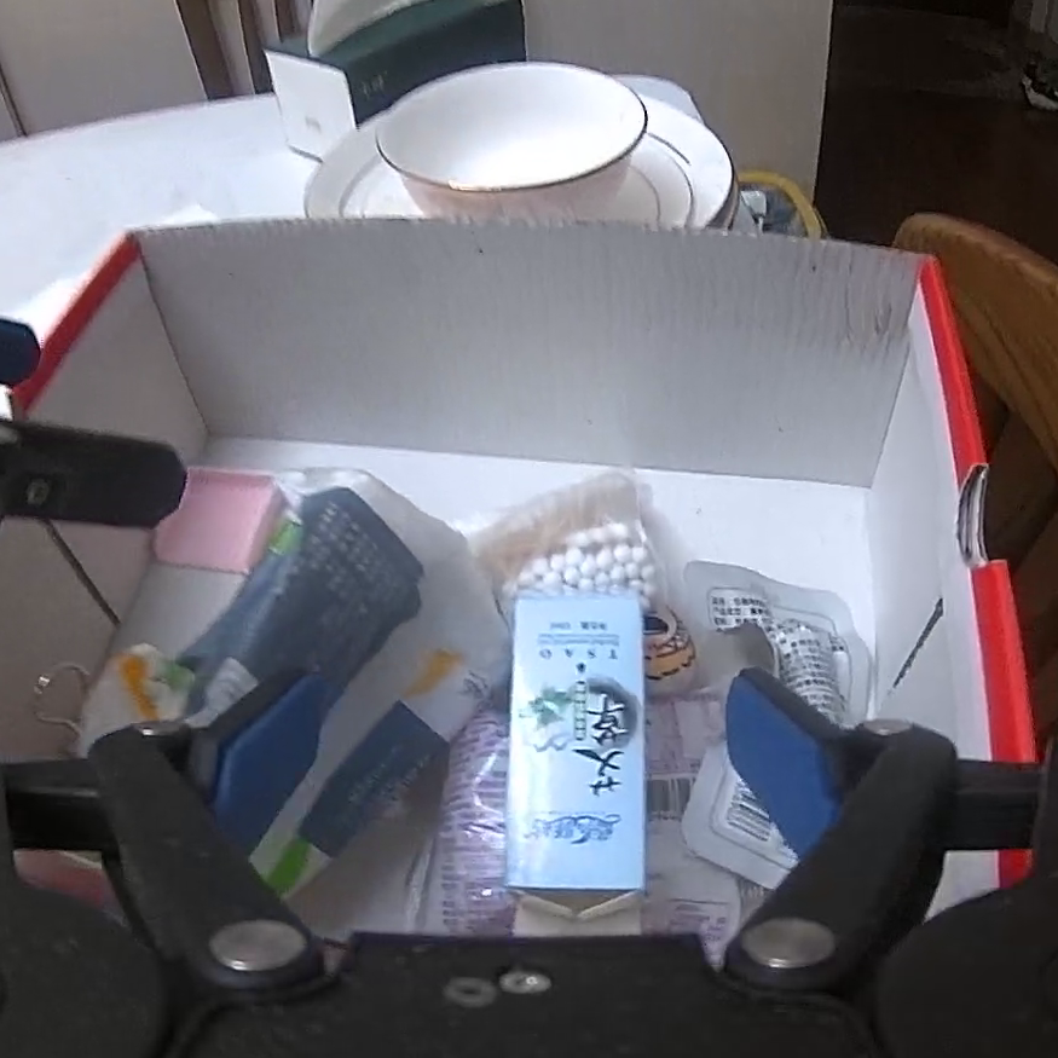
Q: Suppose the picture is rotated 270 degrees counterclockwise. Is the tissue pack seen at <317, 603> then in the top or bottom half?
A: top
Q: Suppose someone insists the tissue pack seen at <317, 603> is not farther from the camera than the pink eraser seen at <219, 519>. Are they wrong or right?
A: right
